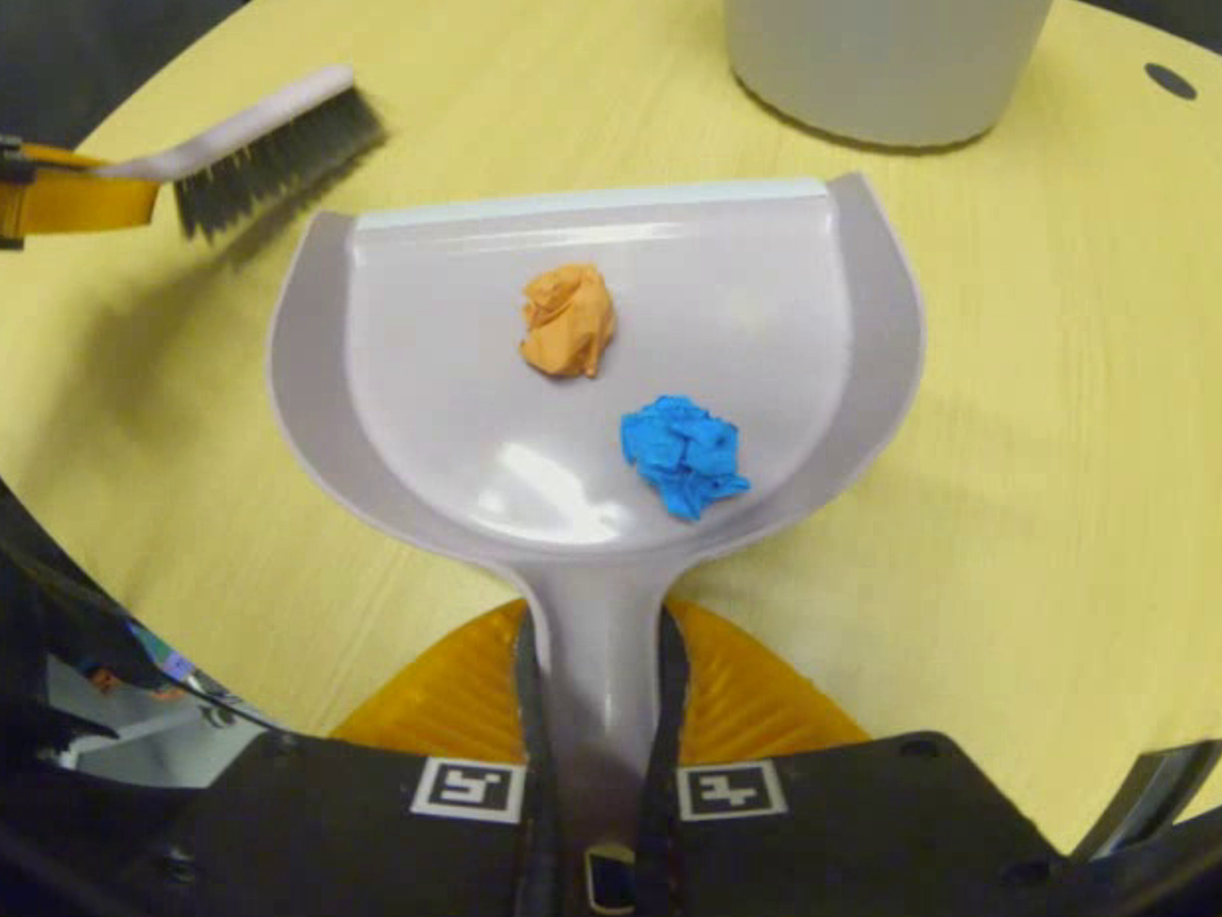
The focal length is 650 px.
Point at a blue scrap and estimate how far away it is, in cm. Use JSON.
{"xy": [678, 444], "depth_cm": 17.1}
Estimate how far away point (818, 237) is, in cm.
20.3
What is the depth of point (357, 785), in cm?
6.6
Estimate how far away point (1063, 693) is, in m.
0.154
